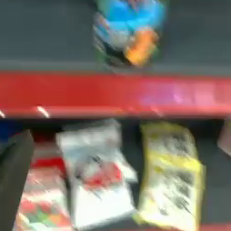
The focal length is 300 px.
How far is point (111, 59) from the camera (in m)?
0.290
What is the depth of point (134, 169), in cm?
72.2
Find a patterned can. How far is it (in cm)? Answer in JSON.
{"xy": [129, 24], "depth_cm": 25.8}
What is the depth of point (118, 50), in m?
0.280
